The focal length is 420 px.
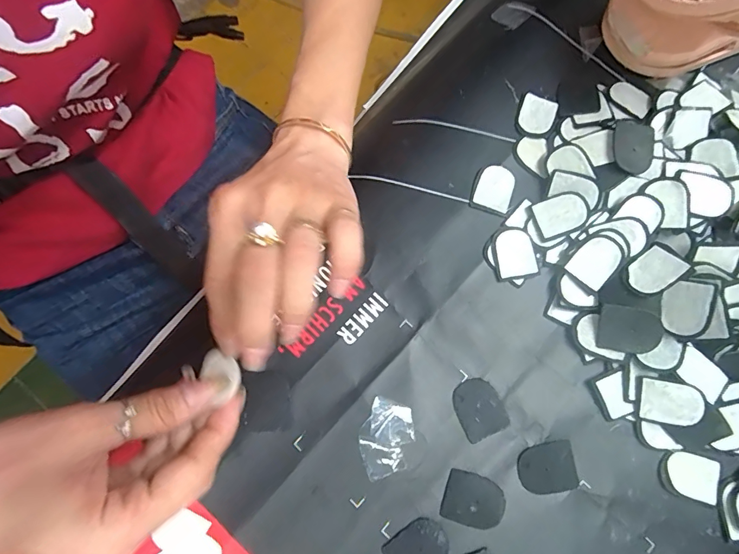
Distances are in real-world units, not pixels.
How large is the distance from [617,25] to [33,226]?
1.503 ft

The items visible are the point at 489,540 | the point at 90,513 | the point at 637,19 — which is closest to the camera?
the point at 90,513

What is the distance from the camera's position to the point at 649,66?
284mm

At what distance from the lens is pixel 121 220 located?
1.163 feet

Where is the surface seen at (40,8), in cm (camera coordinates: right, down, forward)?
(-15.4, -12.6, 21.1)

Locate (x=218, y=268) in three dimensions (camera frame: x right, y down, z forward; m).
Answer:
(-0.069, -0.004, 0.202)

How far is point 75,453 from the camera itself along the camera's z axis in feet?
0.61

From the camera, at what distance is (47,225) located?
34.9cm

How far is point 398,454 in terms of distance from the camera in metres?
0.25

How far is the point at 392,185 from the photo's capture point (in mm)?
287

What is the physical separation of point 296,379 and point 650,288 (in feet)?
0.72

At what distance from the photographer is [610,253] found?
0.831 ft

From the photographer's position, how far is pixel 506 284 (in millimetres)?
271

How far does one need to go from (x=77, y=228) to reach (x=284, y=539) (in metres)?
0.29

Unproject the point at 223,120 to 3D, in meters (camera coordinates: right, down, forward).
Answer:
(-0.139, -0.150, 0.417)

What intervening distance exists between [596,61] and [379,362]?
269 mm

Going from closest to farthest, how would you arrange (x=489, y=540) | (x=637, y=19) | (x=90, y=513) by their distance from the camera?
(x=90, y=513) < (x=489, y=540) < (x=637, y=19)

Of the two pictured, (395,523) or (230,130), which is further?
(230,130)

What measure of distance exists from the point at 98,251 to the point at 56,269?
36 mm

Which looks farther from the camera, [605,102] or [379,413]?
[605,102]

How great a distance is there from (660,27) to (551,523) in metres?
0.32

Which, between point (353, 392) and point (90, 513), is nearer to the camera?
point (90, 513)

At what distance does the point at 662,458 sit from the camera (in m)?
0.24
